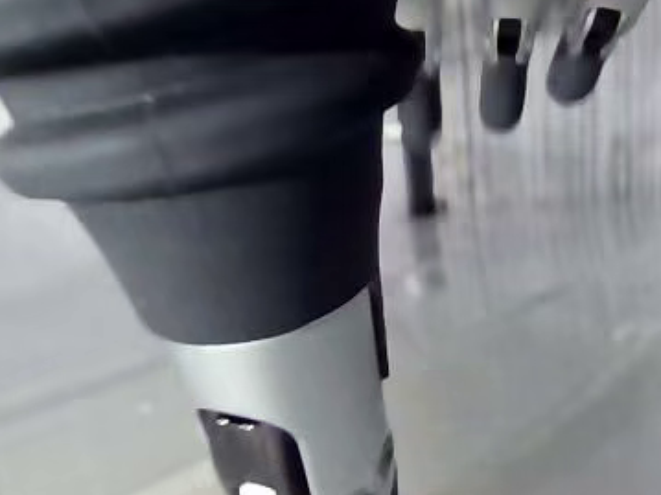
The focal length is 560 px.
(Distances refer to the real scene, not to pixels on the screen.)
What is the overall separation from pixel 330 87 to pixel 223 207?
1.6 centimetres

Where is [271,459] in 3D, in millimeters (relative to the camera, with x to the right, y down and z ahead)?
(-7, 25, 69)

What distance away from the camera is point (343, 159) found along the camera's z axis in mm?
58

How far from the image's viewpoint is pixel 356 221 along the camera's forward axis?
2.51 inches

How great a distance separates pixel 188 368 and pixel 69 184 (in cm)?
2.4

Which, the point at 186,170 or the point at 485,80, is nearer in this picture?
the point at 186,170

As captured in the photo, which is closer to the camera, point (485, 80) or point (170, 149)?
point (170, 149)

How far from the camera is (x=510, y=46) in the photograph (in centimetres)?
15.7

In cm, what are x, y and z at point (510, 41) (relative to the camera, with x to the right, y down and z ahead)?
(5.3, -6.1, 15.6)

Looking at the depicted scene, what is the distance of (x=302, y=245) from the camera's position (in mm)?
60

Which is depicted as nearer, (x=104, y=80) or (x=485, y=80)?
(x=104, y=80)

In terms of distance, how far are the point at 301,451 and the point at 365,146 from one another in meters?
0.04

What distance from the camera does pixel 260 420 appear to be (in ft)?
0.22

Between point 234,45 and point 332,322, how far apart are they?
0.03 metres

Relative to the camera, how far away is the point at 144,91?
0.05m

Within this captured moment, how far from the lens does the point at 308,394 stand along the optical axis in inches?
2.66

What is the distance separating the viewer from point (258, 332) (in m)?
0.06

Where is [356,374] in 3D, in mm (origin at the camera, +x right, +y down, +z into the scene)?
(3, 16, 71)

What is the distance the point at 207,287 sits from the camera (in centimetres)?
6.1
